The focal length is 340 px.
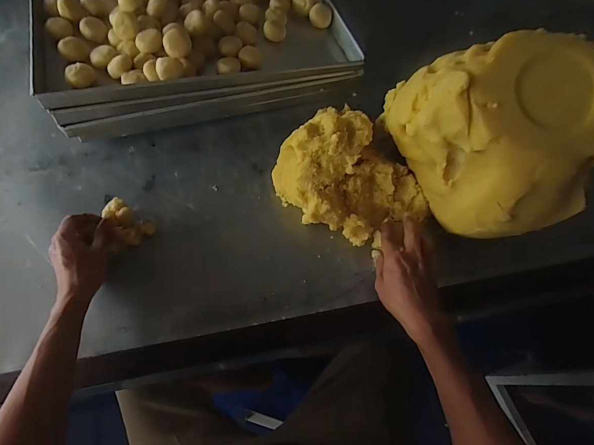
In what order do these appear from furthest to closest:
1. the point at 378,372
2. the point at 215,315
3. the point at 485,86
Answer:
the point at 378,372 > the point at 215,315 > the point at 485,86

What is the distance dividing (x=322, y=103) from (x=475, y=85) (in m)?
0.28

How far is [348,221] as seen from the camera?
519 mm

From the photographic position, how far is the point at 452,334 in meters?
0.41

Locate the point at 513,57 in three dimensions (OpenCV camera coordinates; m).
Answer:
(0.228, -0.175, 0.407)

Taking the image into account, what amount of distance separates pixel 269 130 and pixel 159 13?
0.25m

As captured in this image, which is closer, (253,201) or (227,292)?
(227,292)

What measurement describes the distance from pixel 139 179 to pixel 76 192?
101 millimetres

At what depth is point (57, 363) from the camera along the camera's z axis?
0.34 m

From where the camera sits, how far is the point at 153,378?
0.57m

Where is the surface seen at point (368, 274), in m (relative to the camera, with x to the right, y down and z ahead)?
(0.101, 0.078, 0.504)

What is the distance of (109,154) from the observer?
555mm

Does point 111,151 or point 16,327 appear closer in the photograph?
point 16,327

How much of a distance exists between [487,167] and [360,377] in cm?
38.8

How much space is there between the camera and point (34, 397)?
0.30 meters

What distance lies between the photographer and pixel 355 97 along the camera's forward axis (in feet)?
2.17

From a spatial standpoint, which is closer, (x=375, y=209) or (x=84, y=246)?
(x=84, y=246)

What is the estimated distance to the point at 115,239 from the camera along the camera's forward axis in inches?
18.46

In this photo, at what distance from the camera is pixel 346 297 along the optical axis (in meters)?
0.49

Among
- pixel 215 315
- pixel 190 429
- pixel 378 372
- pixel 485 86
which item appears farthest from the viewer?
pixel 378 372

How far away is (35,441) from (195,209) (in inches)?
13.81

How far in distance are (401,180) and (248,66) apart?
309mm

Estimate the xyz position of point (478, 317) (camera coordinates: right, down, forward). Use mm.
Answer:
(577, 311, 1144)
